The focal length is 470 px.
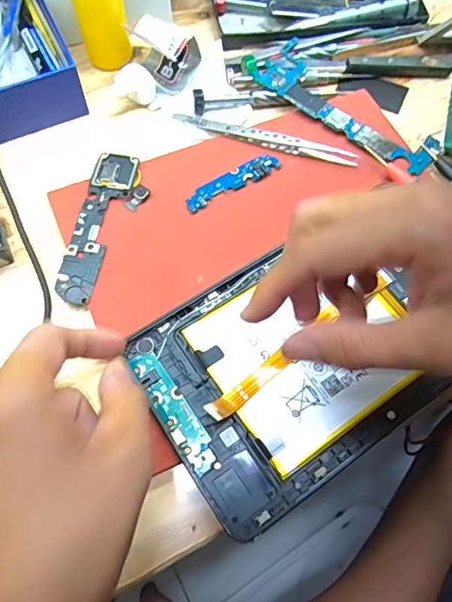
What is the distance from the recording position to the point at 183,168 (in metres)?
0.324

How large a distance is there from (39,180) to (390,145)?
0.801 feet

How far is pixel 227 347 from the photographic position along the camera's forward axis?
0.269 metres

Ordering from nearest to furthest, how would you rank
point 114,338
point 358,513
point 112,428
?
1. point 112,428
2. point 114,338
3. point 358,513

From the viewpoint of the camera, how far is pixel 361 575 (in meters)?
0.452

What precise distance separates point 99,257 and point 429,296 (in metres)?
0.196

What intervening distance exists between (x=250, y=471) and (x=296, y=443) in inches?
1.13

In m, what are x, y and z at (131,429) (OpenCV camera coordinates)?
(-0.036, 0.050, 0.182)

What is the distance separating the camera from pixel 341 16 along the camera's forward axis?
1.245 feet

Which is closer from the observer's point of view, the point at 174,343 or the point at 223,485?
the point at 223,485

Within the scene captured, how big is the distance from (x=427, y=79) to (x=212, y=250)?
0.231 m

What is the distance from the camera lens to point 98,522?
0.516 ft

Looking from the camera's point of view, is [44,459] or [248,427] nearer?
[44,459]

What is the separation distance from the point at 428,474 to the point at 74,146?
0.424 metres

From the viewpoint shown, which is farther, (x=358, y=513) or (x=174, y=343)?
(x=358, y=513)

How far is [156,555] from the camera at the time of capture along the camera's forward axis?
0.235 metres

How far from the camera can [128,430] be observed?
18.2 cm

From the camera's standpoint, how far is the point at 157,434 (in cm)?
24.8

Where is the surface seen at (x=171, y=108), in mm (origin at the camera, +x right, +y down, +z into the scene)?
(-40, -142, 348)

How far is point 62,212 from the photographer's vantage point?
0.309m

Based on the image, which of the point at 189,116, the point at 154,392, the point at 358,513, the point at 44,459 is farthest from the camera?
the point at 358,513

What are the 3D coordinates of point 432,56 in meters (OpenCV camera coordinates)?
(0.169, -0.199, 0.385)

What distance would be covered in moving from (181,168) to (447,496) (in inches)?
14.70
